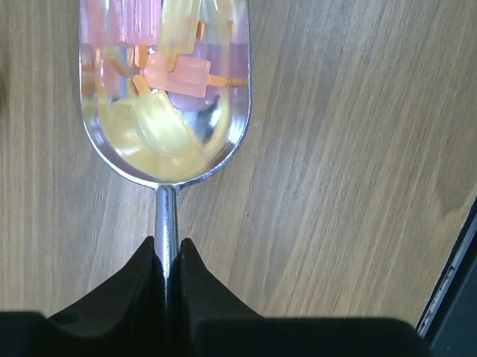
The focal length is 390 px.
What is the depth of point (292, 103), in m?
0.227
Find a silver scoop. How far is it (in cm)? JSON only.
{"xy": [217, 118], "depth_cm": 13.5}
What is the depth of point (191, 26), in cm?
13.0
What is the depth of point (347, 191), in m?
0.242
